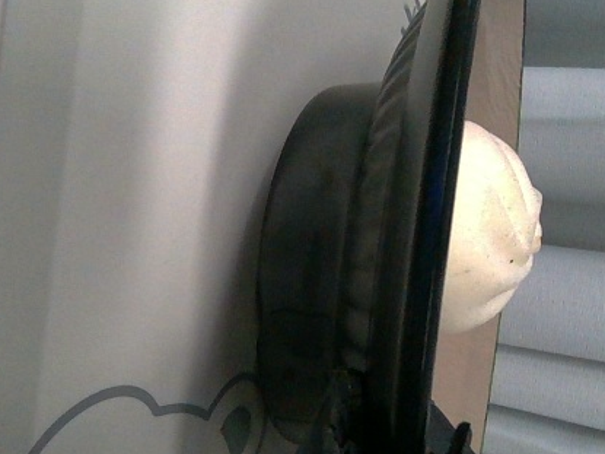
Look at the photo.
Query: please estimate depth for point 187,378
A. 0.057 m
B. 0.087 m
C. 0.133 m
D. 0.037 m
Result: C
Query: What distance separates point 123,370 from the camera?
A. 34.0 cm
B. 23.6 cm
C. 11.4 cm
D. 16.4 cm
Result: C
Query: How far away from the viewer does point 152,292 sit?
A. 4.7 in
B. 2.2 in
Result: A
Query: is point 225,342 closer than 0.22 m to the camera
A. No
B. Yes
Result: B
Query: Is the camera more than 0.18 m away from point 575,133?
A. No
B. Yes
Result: B
